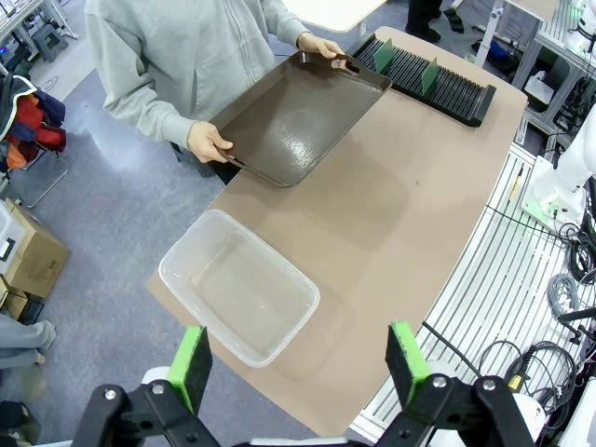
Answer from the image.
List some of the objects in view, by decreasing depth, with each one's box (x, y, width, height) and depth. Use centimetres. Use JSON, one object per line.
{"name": "black shoe", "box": [405, 26, 35, 18], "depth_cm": 213.4}
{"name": "cardboard box", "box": [4, 199, 66, 99], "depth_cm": 158.0}
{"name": "black slotted rack", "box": [348, 34, 147, 93], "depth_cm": 88.5}
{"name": "clear plastic container", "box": [158, 210, 161, 158], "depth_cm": 75.8}

